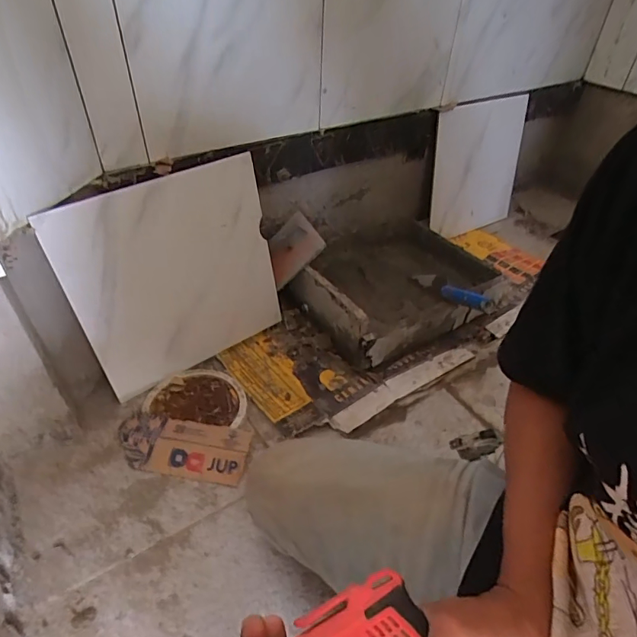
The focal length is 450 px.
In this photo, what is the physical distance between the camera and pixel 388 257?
1.342 m

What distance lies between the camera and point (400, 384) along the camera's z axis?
0.945 metres

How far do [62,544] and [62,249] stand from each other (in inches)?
18.16

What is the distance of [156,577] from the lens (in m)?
0.659

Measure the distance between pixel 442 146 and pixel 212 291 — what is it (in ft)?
2.450

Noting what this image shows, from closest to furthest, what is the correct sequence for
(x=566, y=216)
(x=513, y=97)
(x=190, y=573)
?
(x=190, y=573), (x=513, y=97), (x=566, y=216)

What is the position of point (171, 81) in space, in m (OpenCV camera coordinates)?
(-0.281, -0.452, 0.850)

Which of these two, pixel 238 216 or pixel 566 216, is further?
pixel 566 216

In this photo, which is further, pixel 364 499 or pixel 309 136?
pixel 309 136

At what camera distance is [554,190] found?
5.194 feet

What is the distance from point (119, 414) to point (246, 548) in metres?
0.384

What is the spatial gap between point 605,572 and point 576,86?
5.250ft

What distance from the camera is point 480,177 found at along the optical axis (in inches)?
54.50

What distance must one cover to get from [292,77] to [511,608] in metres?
1.075

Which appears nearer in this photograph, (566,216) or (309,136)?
(309,136)

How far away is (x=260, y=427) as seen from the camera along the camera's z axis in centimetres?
88.8

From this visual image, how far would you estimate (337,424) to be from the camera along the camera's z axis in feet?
2.881

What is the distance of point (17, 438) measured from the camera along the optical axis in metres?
0.775

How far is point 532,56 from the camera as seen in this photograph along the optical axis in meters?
1.238

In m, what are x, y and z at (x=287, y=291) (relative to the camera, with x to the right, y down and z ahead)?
(-0.073, -0.064, 1.057)

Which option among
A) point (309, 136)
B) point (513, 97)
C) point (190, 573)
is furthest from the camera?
point (513, 97)

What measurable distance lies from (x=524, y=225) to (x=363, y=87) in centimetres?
77.8

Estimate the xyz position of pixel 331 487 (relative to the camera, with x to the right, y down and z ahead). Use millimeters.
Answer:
(16, 204, 540)
